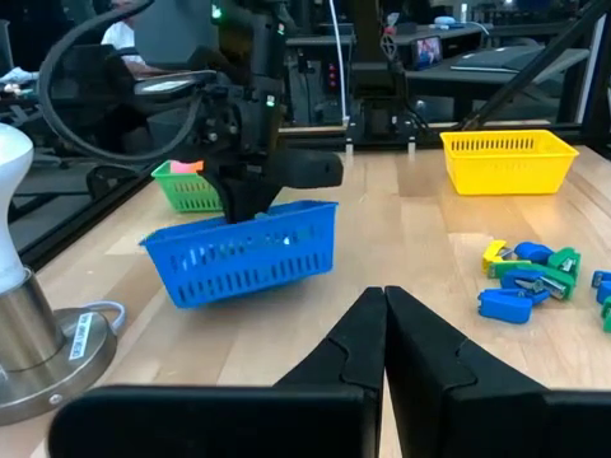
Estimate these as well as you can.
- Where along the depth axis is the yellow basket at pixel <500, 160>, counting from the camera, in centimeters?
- The depth is 49.2 centimeters.
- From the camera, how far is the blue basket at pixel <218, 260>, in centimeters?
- Depth: 30.0 centimeters.
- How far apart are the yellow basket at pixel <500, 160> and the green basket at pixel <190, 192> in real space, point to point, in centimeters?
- It comes to 38.0 centimeters.
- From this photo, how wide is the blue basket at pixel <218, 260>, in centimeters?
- About 5.2 centimeters, judging by the image.
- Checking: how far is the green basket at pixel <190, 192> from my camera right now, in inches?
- Around 20.1 inches.
